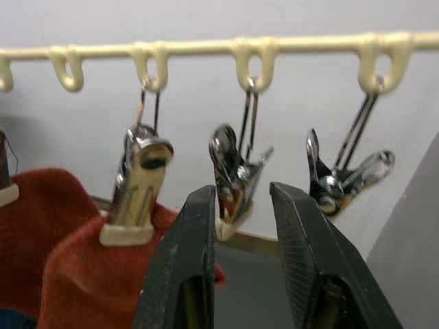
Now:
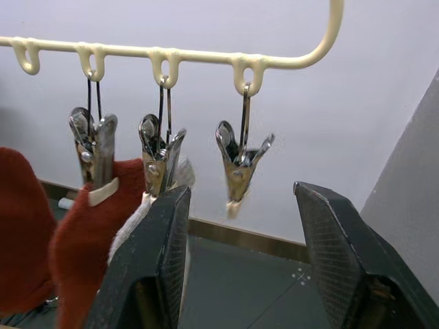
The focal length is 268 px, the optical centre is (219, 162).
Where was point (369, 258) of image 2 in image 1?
on the gripper
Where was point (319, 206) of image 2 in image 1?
on the gripper
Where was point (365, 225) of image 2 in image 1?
on the gripper
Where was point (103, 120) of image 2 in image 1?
moved
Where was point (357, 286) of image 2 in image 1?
on the gripper
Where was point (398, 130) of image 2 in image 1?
[428, 131]
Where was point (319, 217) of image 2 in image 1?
on the gripper
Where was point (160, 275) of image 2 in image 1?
on the gripper
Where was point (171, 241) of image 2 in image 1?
on the gripper
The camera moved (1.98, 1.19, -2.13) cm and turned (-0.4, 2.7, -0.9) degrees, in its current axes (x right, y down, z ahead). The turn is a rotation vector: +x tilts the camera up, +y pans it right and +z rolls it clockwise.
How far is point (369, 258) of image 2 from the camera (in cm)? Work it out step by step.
In image 1: it moves with the camera, so can't triangulate
Depth ≈ 6.2 cm
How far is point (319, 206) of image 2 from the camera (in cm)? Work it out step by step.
In image 1: it moves with the camera, so can't triangulate
Depth ≈ 8.3 cm
